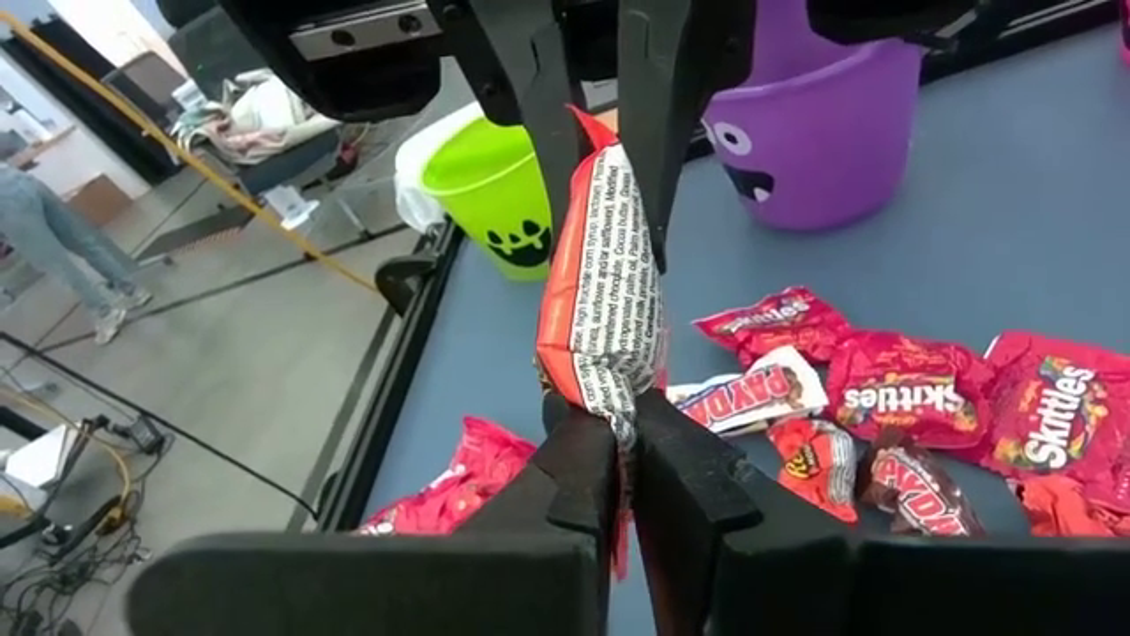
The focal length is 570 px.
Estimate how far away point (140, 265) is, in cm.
411.4
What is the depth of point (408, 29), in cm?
15.3
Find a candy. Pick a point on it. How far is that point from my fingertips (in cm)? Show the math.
Where the fingertips would meet: at (622, 424), depth ~ 11.0 cm
Candy: at (790, 318), depth ~ 35.4 cm
Forward = object depth - fingertip depth = 35.4 - 11.0 = 24.4 cm
Right of the fingertips ~ 12.7 cm
Down from the fingertips ~ -2.2 cm
Straight-line distance = sqrt(forward**2 + right**2 + down**2) = sqrt(24.4**2 + 12.7**2 + (-2.2)**2) = 27.6 cm
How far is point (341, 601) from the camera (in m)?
0.035
